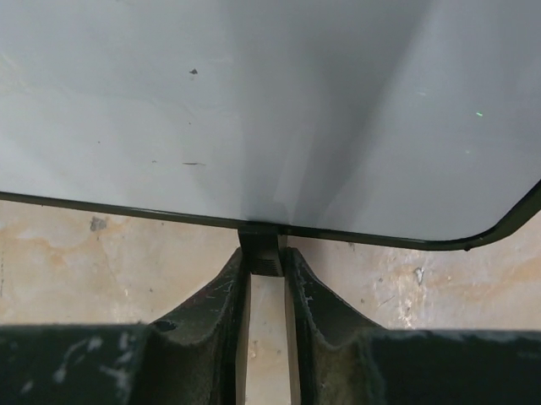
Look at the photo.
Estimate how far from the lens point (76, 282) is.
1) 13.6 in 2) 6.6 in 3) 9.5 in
2)
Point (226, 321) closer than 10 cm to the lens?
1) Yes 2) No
1)
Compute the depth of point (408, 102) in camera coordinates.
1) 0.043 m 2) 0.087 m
2)
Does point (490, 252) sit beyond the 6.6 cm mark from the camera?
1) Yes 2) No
1)
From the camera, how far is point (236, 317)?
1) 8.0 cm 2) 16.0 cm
1)
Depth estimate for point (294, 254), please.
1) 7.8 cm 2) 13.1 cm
2)
